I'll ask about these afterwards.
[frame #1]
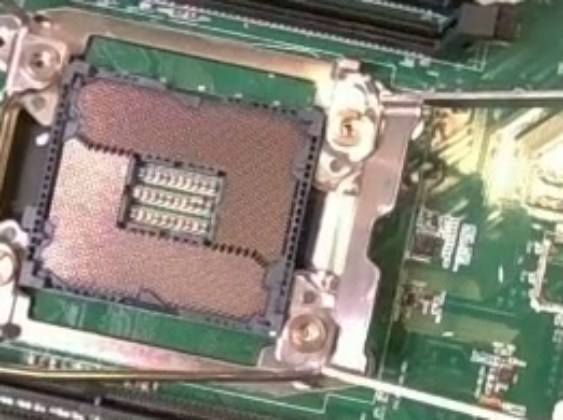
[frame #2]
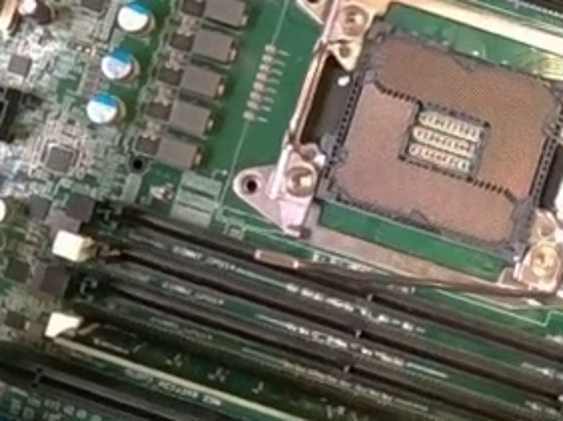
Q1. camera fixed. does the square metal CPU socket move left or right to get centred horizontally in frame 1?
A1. Right

